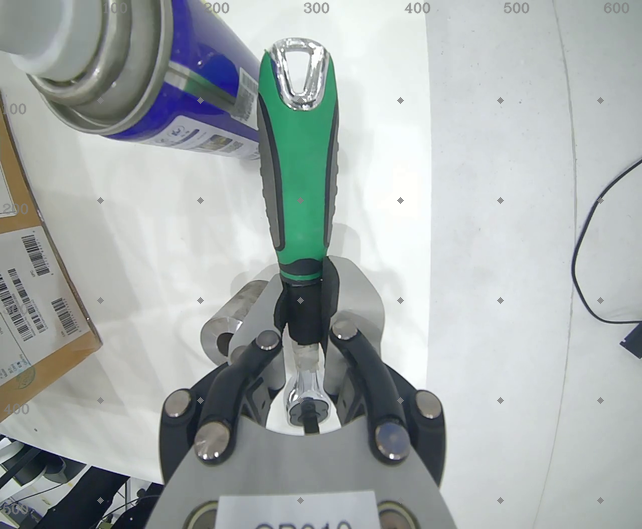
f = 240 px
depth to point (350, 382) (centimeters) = 7.6
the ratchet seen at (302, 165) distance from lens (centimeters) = 8.2
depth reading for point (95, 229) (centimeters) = 18.5
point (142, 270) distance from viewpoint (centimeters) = 19.1
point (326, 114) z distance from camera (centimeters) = 7.5
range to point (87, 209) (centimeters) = 17.9
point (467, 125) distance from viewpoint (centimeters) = 55.8
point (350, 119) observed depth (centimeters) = 12.6
